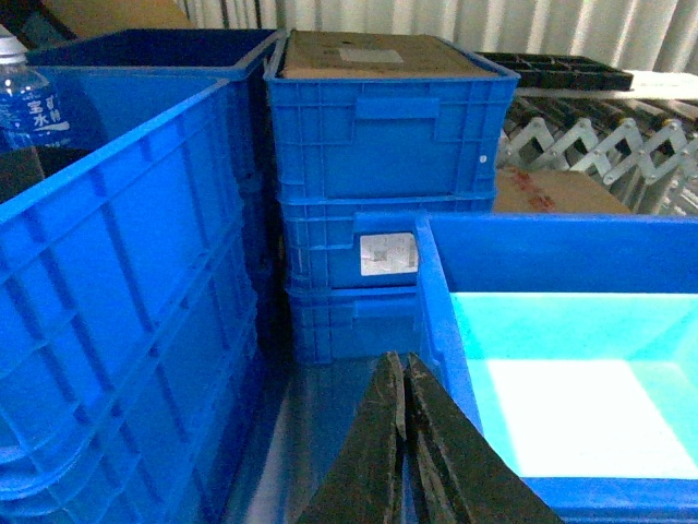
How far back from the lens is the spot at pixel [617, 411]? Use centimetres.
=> 48.5 cm
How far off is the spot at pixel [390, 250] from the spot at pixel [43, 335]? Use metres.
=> 0.464 m
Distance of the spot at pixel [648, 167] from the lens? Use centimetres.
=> 106.7 cm
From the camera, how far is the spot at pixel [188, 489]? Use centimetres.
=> 44.7 cm
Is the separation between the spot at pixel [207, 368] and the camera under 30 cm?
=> no
